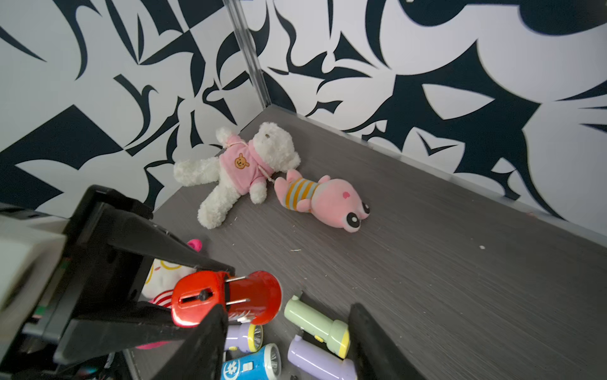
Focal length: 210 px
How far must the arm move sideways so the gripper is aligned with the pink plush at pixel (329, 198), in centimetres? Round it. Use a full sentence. The horizontal offset in the image from the tool tip to the pink plush at pixel (329, 198) is 7 centimetres right.
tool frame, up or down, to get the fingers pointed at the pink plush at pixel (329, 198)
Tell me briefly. It's down.
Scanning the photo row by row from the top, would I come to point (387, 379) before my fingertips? No.
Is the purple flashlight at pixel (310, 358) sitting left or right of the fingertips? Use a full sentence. To grasp the purple flashlight at pixel (310, 358), the jaws have to slide right.
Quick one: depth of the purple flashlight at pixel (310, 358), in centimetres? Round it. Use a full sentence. From the lens, the purple flashlight at pixel (310, 358) is about 35 centimetres away.
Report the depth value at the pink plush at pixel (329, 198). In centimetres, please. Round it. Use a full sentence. The photo places the pink plush at pixel (329, 198) at a depth of 42 centimetres.
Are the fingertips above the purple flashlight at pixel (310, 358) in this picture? Yes.
